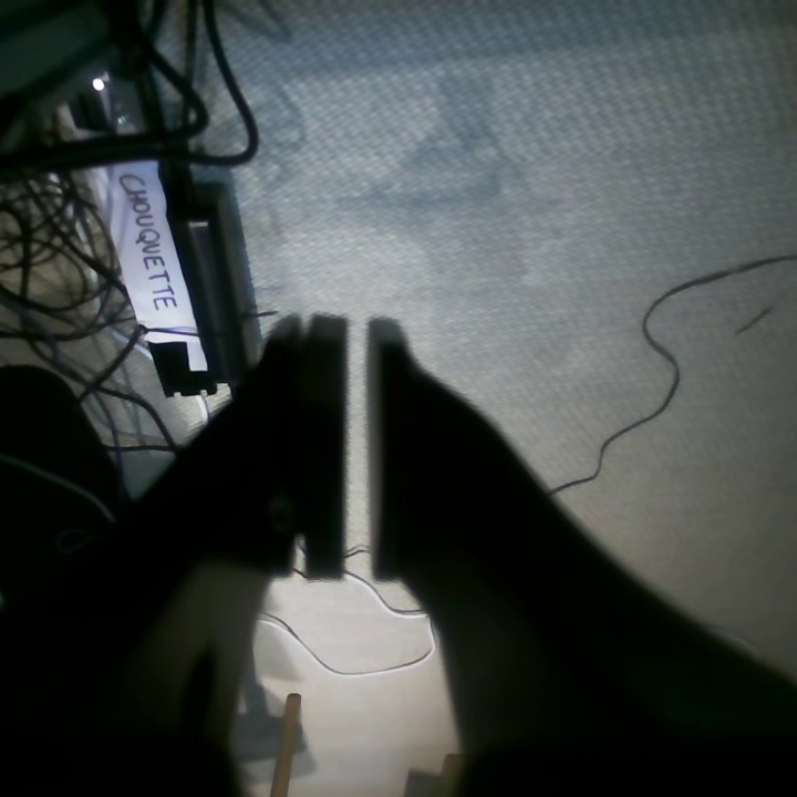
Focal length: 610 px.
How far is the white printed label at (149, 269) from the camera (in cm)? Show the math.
Real size ≈ 5.8 cm
Edges: (123, 276), (179, 262)
Size in pixels = √((179 − 123)² + (276 − 262)²) = 58 px
Distance from the camera = focal length × real size / size in pixels = 610 × 5.8 / 58 = 61.0 cm
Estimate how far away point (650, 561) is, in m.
0.948
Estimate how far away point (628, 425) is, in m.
0.775
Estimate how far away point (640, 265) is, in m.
0.637
